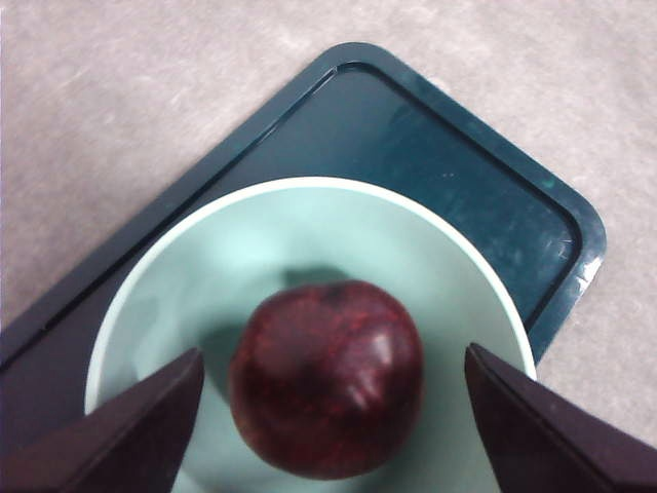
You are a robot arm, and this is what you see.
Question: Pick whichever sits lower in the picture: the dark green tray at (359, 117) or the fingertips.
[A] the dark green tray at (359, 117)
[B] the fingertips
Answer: [B] the fingertips

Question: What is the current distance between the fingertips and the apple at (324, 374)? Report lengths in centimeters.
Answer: 0.8 cm

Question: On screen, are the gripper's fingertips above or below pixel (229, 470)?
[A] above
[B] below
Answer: [A] above

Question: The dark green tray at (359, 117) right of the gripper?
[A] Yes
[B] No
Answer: [A] Yes

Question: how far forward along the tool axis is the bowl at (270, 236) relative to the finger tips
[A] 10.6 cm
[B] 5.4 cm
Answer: [B] 5.4 cm

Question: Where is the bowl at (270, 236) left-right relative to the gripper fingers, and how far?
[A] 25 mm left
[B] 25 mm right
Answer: [A] 25 mm left

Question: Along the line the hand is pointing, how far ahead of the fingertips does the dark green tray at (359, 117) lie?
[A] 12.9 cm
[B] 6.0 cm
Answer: [A] 12.9 cm

